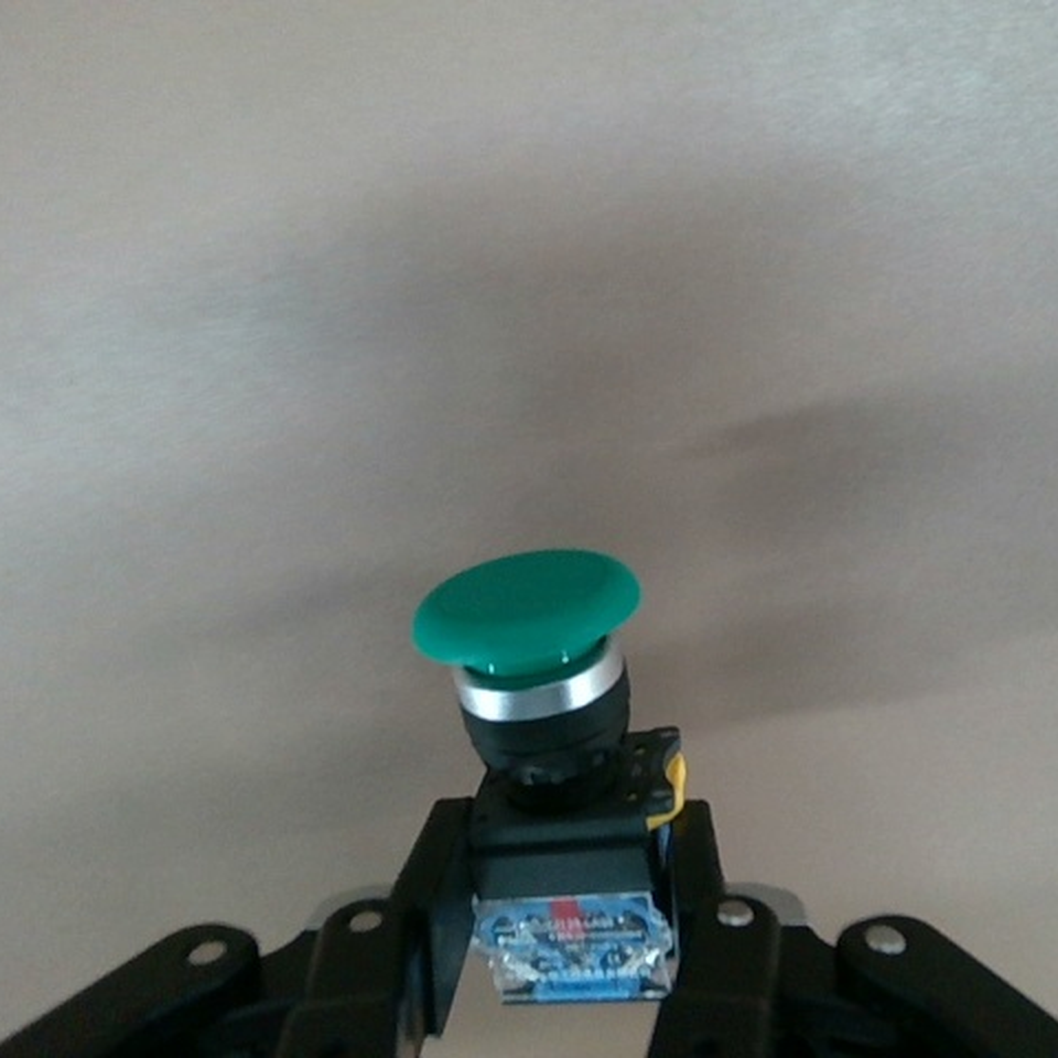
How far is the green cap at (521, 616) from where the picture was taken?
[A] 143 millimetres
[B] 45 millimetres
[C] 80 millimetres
[A]
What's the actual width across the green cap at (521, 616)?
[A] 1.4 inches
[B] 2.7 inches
[A]
